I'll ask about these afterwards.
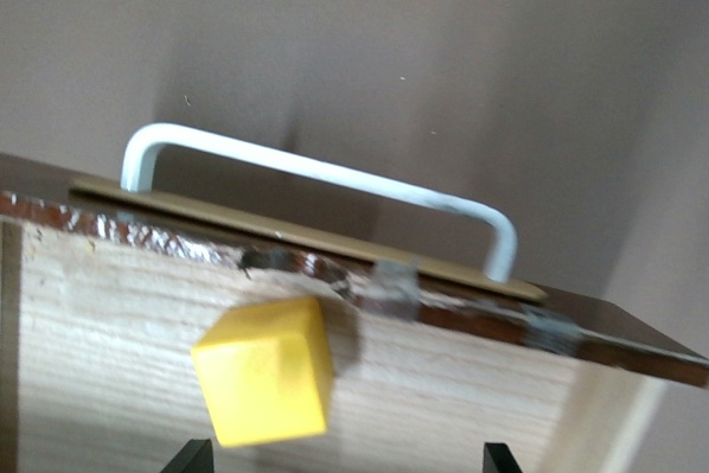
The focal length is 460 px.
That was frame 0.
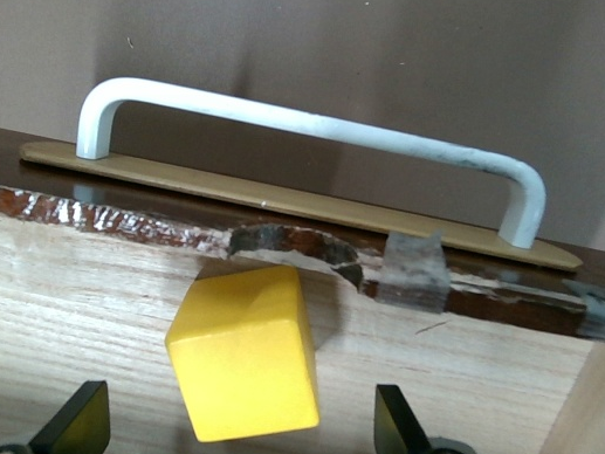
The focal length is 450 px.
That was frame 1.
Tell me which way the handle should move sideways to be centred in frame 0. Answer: right
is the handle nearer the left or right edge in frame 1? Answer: right
